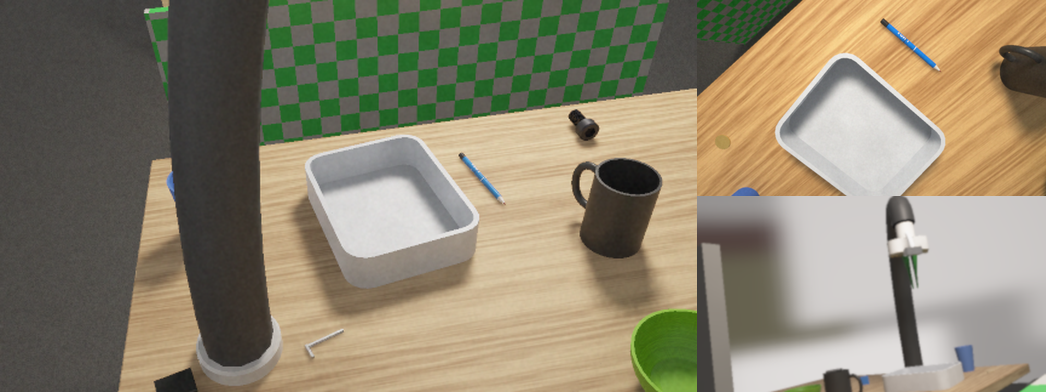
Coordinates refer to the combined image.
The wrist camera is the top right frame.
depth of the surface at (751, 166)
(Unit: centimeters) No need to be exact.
40 cm
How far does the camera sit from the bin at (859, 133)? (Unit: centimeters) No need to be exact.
39 cm
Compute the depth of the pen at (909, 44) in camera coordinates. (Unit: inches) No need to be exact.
14 in
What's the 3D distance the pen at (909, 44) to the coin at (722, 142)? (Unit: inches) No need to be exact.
14 in
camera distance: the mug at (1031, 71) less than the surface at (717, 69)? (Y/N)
Y
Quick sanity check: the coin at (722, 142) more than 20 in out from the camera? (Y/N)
N
